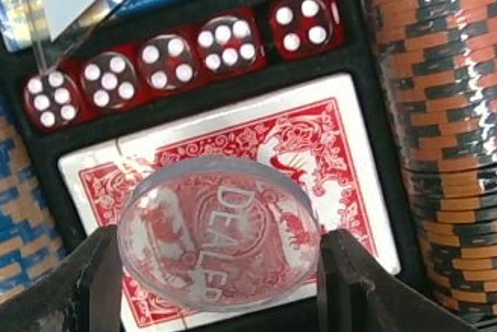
The gap from the gripper tips to the lid located at x=218, y=235 is around 0.005 m.
